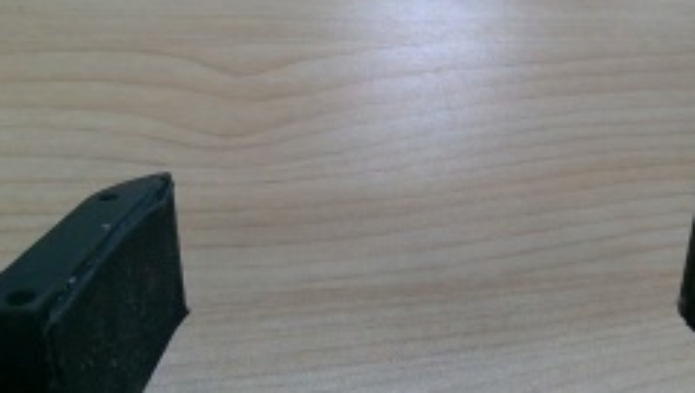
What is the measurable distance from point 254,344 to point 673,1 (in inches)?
7.51

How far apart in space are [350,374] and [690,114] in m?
0.128

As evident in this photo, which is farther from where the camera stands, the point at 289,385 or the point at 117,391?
the point at 289,385

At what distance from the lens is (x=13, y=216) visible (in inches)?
5.67

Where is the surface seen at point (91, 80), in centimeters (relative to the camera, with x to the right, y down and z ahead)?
(-7.0, -3.2, 17.6)

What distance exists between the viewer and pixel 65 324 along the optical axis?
66mm

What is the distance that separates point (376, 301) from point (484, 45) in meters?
0.100

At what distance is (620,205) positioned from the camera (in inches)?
6.12

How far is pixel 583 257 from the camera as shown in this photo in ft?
0.473

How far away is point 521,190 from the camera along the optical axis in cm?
15.7

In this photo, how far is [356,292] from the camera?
0.135 metres

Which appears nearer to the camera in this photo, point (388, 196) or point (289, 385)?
point (289, 385)

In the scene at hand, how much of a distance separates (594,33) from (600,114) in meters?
0.040

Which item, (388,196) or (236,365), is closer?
(236,365)

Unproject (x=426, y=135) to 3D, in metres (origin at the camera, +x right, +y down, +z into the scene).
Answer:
(0.021, -0.016, 0.168)

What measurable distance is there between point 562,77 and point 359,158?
72 mm

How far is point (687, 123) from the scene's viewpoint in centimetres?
17.7

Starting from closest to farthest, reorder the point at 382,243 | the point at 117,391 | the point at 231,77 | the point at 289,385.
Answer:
1. the point at 117,391
2. the point at 289,385
3. the point at 382,243
4. the point at 231,77

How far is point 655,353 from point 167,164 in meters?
0.119

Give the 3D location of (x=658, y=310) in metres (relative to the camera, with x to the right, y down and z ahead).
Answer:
(0.068, 0.025, 0.136)

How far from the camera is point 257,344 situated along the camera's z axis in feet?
0.415

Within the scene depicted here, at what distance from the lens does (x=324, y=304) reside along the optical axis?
0.437 feet

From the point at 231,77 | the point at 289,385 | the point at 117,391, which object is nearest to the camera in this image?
the point at 117,391
